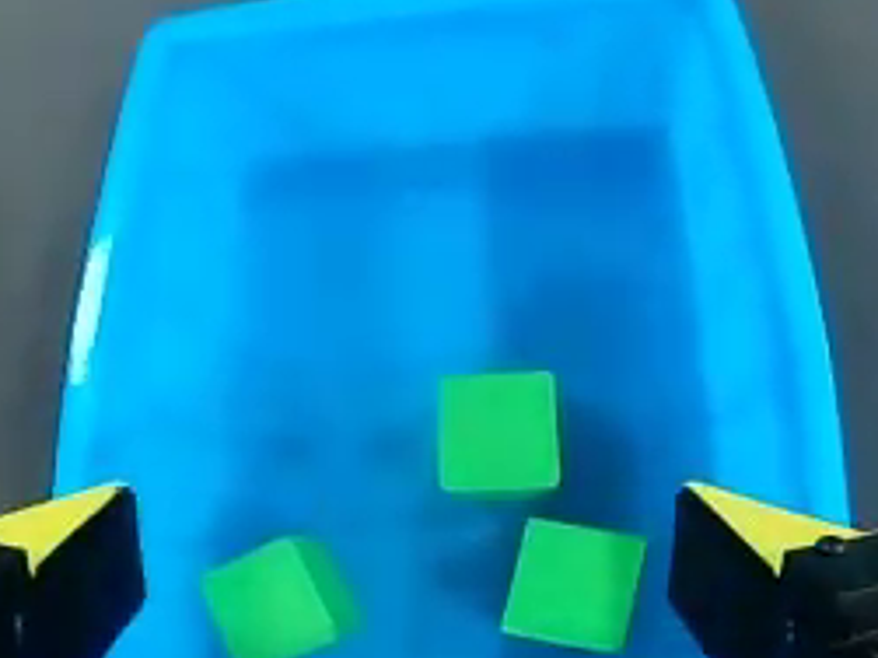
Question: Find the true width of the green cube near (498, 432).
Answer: Around 1.1 inches, I'd say.

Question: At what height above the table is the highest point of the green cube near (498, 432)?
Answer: Its top is 1.5 inches up.

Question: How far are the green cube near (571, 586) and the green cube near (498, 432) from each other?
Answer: That's roughly 1.7 inches.

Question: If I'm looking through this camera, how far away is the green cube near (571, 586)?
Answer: The camera is 6.2 inches from the green cube near (571, 586).

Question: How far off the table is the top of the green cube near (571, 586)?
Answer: Its top is 1.5 inches up.

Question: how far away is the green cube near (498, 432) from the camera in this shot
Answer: 6.9 inches from the camera.

